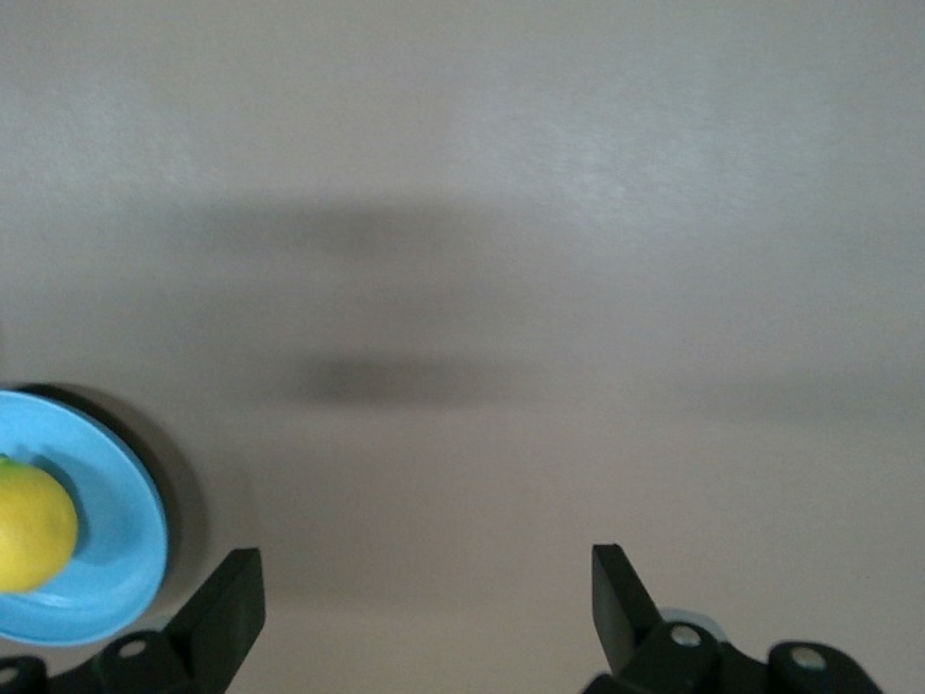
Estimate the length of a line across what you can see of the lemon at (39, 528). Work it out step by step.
Real size ≈ 7.7 cm
Endpoints: (39, 469), (39, 586)
Apparent size = 586 - 469 = 117 px
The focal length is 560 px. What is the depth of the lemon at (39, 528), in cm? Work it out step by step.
Distance = focal length * real size / apparent size = 560 * 7.7 / 117 = 36.9 cm
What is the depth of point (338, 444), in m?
0.383
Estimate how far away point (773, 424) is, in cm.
35.9
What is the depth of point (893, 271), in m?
0.328
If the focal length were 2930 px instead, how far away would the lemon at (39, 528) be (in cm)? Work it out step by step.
Distance = focal length * real size / apparent size = 2930 * 7.7 / 117 = 192.8 cm
